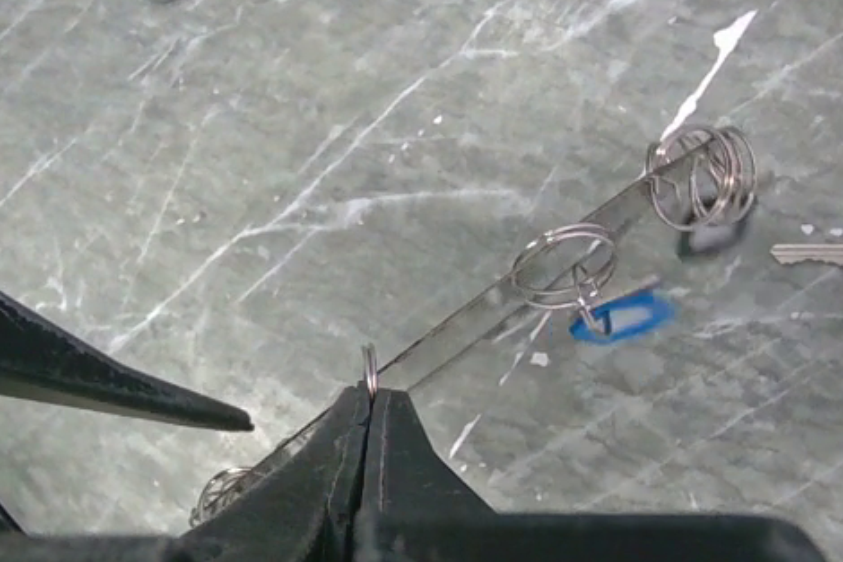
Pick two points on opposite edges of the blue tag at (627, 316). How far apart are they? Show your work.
Real size ≈ 4.3 cm
Endpoints: (572, 335), (668, 303)
Size in the image = √((668 − 572)² + (335 − 303)²) = 101 px
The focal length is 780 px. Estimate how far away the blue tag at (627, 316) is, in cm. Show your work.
Distance from the camera = focal length × real size / size in the image = 780 × 4.3 / 101 = 33.2 cm
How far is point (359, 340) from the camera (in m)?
0.385
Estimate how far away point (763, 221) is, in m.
0.323
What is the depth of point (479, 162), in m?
0.373
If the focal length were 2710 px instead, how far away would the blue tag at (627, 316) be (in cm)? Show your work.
Distance from the camera = focal length × real size / size in the image = 2710 × 4.3 / 101 = 115.4 cm
